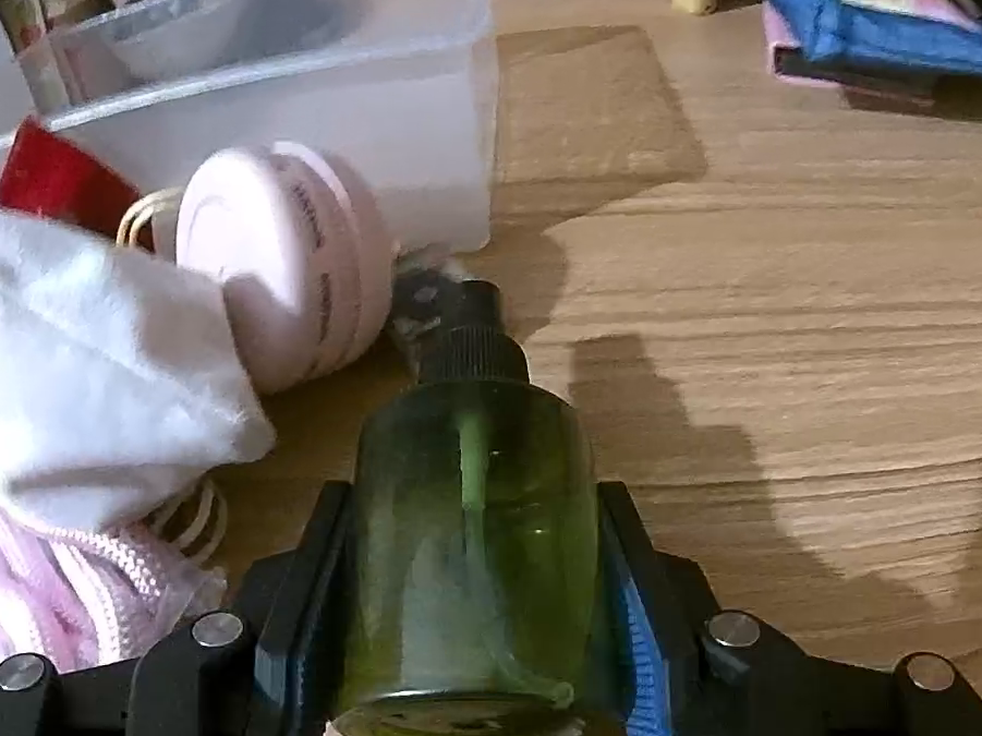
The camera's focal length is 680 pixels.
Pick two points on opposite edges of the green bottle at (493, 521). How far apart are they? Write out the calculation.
Physical size: about 3.4 cm
Edge pixels: (355, 511), (596, 530)
Apparent size = sqrt((596 - 355)^2 + (530 - 511)^2) = 242 px
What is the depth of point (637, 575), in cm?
8.4
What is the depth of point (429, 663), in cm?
7.3
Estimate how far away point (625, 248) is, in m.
0.20
